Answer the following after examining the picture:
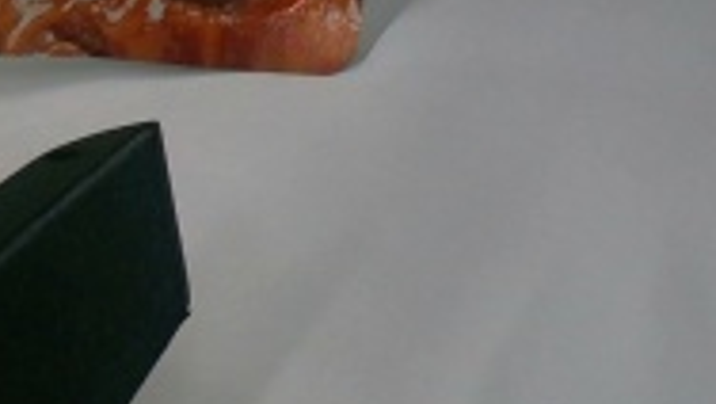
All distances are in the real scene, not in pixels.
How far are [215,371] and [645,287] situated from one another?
0.09 m

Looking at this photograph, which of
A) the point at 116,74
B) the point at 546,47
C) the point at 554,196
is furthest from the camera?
the point at 116,74

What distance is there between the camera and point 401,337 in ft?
0.55

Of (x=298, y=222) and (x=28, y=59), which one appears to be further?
(x=28, y=59)

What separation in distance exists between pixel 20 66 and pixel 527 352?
173mm

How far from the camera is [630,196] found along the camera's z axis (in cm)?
17.5

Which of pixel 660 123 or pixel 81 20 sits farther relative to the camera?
pixel 81 20

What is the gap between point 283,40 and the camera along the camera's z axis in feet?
0.74

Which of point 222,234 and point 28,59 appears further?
point 28,59

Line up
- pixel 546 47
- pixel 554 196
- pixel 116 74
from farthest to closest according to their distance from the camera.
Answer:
pixel 116 74 > pixel 546 47 > pixel 554 196

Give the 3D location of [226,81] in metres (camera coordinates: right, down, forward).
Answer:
(-0.034, -0.032, 0.229)

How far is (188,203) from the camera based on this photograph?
0.20 meters

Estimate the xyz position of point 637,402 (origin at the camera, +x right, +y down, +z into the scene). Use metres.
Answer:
(0.051, 0.037, 0.146)

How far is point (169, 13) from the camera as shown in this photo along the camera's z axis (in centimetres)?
23.5

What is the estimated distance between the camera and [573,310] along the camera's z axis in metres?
0.16

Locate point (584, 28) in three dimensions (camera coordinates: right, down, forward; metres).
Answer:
(0.060, -0.046, 0.213)

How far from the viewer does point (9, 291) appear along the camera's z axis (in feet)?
0.23

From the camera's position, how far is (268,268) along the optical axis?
18.5 centimetres

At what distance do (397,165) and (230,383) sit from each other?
6.2 centimetres

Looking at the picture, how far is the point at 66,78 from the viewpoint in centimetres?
24.4

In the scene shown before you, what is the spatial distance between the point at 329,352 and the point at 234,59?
0.10 metres

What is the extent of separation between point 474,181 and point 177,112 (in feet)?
0.28

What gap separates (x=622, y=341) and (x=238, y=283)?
0.08m
